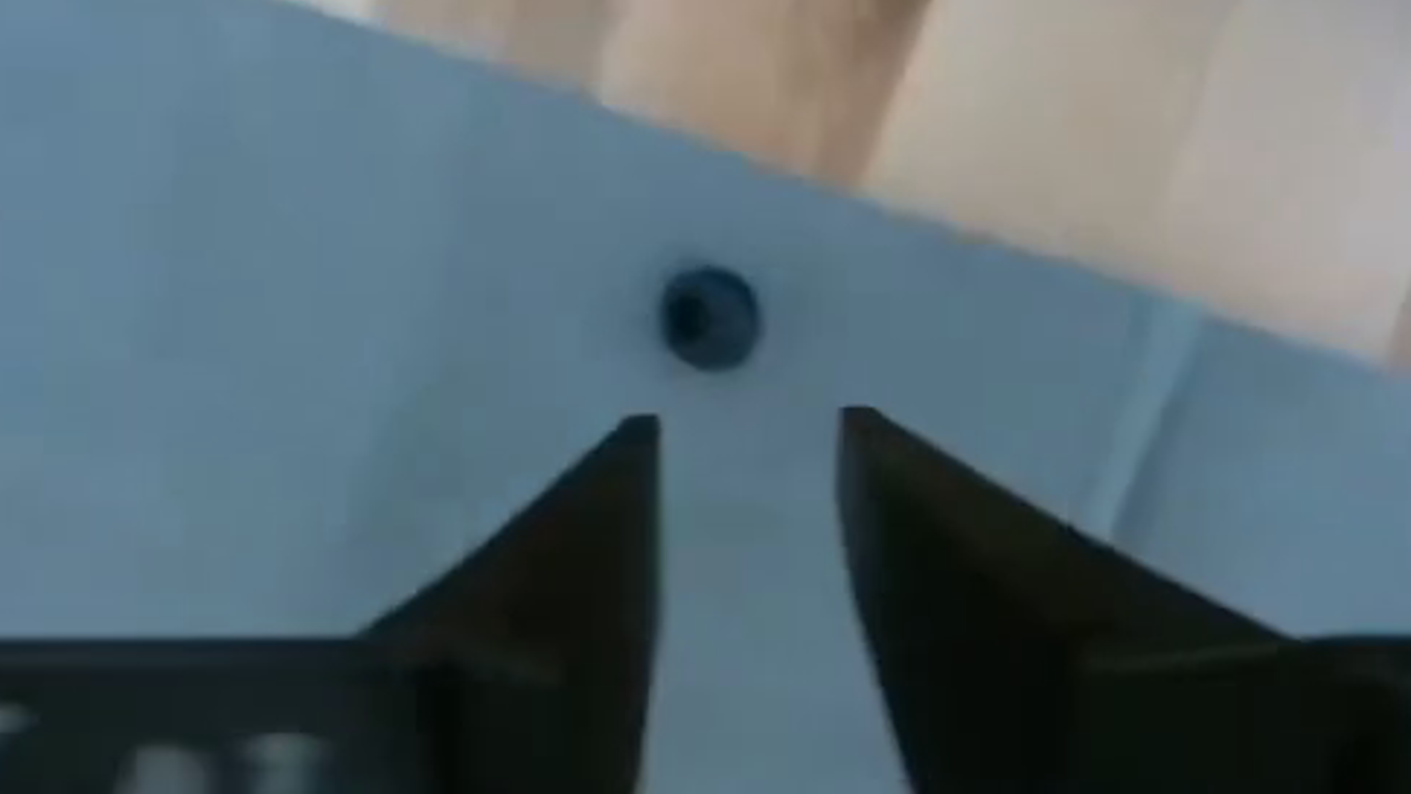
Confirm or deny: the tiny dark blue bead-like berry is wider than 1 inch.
No.
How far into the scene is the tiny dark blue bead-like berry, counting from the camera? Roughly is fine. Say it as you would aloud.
Six inches.
